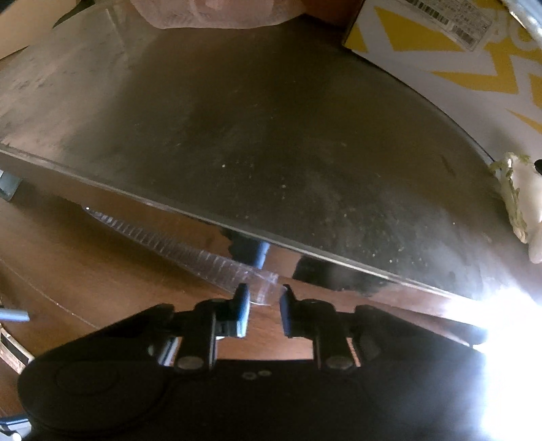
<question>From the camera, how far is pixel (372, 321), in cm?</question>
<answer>7.8 cm</answer>
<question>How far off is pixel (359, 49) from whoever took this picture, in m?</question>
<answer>0.148 m</answer>
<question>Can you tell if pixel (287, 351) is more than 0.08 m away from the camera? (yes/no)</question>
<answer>yes</answer>
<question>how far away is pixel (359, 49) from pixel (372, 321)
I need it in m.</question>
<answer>0.189 m</answer>
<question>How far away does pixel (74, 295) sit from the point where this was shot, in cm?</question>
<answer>17.0 cm</answer>
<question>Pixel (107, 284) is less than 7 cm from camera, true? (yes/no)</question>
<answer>no</answer>
